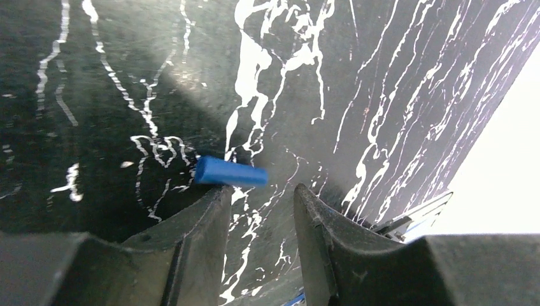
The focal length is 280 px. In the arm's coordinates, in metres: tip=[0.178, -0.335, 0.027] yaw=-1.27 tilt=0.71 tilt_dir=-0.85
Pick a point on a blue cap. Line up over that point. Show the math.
Blue cap: pixel (216, 171)
Where the gripper would land: (254, 182)
Error right in the picture ≈ -0.022 m
Error up in the picture ≈ 0.018 m
Picture right, in the arm's axes = (cos(yaw), sin(yaw)) = (cos(-1.27), sin(-1.27)) = (0.296, -0.955)
Picture up, in the arm's axes = (-sin(yaw), cos(yaw)) = (0.955, 0.296)
Move = error right · picture right + error up · picture up = -0.022 · (0.296, -0.955) + 0.018 · (0.955, 0.296) = (0.011, 0.026) m
Goal = tip + move = (0.178, -0.335) + (0.011, 0.026) = (0.189, -0.309) m
Length of the move = √(0.011² + 0.026²) = 0.028 m
Already lined up (within 0.02 m)? 0.028 ≥ 0.02, so no
